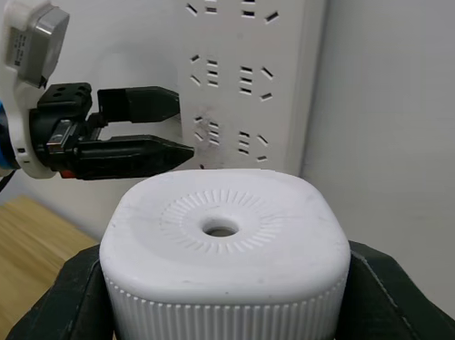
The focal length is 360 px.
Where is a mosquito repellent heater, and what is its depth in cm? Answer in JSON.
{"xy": [224, 290], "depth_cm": 6.5}
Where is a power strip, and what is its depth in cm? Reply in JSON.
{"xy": [251, 77], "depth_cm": 20.9}
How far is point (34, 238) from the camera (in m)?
0.534
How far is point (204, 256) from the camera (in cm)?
7.3
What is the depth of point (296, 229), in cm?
8.1
